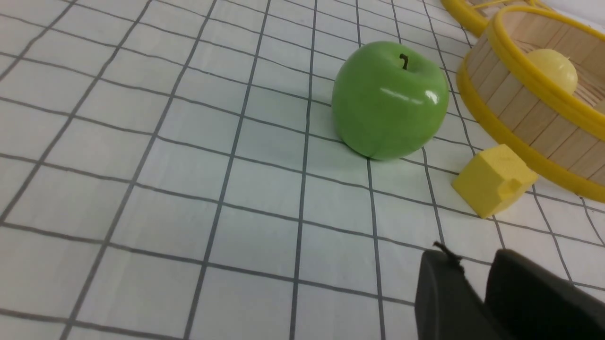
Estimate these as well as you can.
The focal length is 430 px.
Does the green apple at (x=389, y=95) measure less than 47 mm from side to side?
No
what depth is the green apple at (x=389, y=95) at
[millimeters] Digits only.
264
